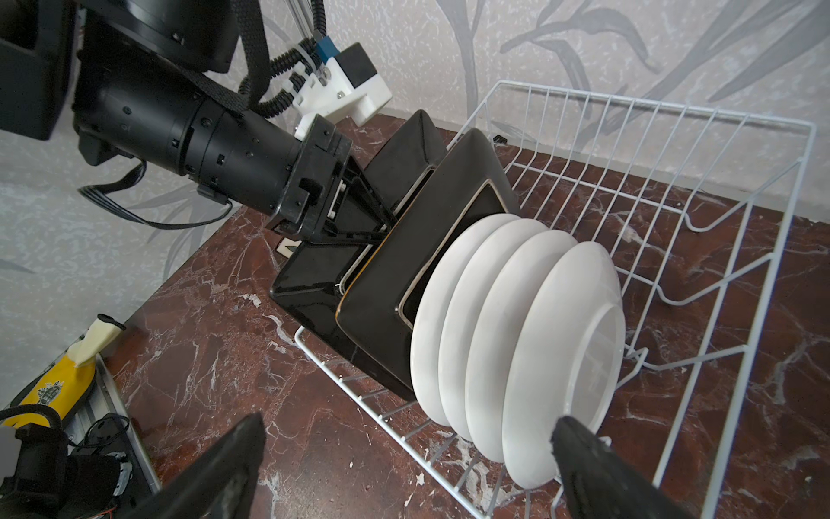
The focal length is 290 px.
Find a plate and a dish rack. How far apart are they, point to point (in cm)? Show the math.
Plate: at (523, 274), depth ~ 21.1 cm
Dish rack: at (635, 161), depth ~ 45.1 cm
Difference in the image plane ~ 31.4 cm
Depth difference = 45.1 - 21.1 = 24.0 cm
Total distance = sqrt(difference in the image plane**2 + depth difference**2) = sqrt(31.4**2 + 24.0**2) = 39.5 cm
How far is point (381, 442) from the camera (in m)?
0.346
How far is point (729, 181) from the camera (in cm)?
40.4
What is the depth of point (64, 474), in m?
0.330
